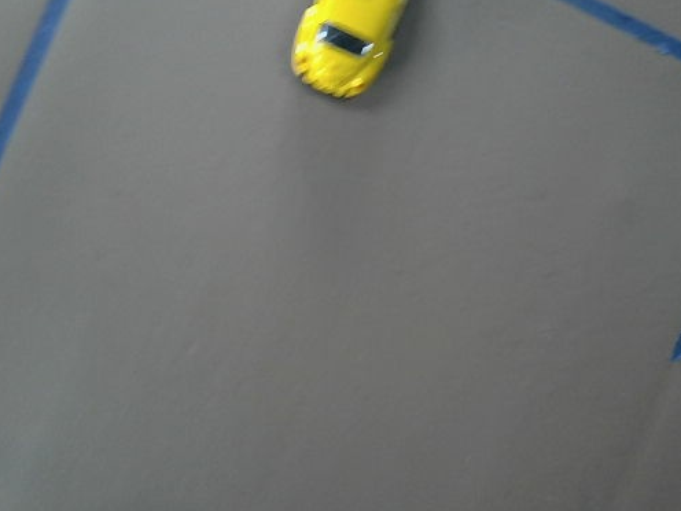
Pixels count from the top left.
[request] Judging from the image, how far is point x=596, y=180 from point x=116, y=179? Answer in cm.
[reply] That's roughly 26.9 centimetres.
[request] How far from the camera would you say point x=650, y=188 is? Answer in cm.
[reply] That's 36.7 centimetres.
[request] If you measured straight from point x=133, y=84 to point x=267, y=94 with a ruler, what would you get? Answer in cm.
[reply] roughly 7.2 centimetres
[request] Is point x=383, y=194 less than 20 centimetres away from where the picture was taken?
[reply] no
